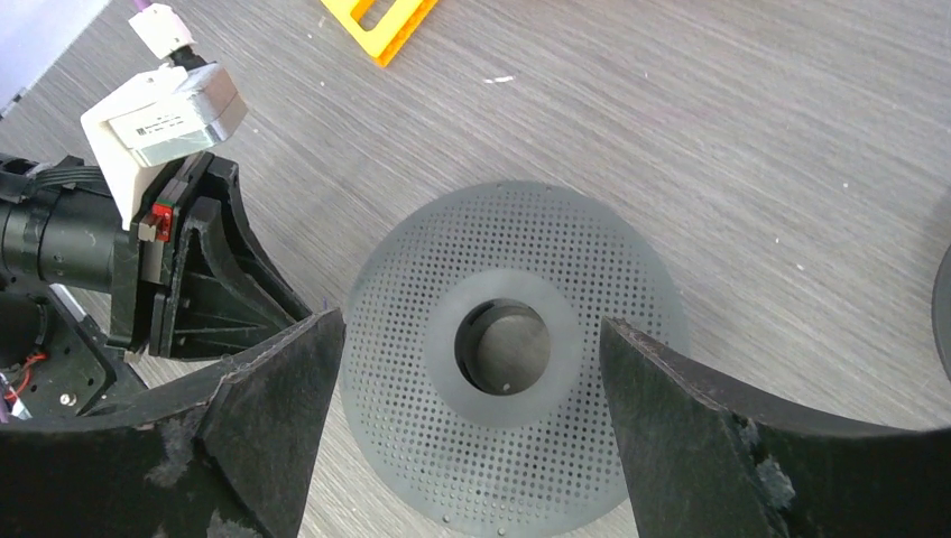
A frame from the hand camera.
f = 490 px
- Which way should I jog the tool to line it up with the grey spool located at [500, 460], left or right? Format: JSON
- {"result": "right"}
